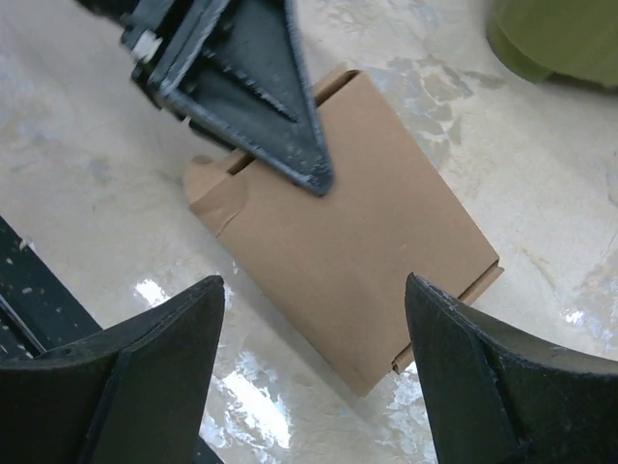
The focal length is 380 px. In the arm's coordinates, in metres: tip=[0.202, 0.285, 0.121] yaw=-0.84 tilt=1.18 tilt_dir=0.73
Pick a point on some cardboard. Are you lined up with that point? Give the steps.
Cardboard: pixel (331, 258)
Where the gripper would land if lowered straight down: (314, 299)
Offset right in the picture ~ 0.008 m
Offset up in the picture ~ 0.020 m
Picture right, in the arm's axes = (cos(yaw), sin(yaw)) = (cos(-0.84), sin(-0.84)) = (0.667, -0.745)
Picture up, in the arm's axes = (-sin(yaw), cos(yaw)) = (0.745, 0.667)
Move = offset right * picture right + offset up * picture up = 0.008 * (0.667, -0.745) + 0.020 * (0.745, 0.667) = (0.020, 0.007) m
Target = tip + move = (0.202, 0.285) + (0.020, 0.007) = (0.222, 0.292) m
Distance to move = sqrt(0.020**2 + 0.007**2) = 0.021 m
Lined up (within 0.02 m)? 0.021 >= 0.02, so no
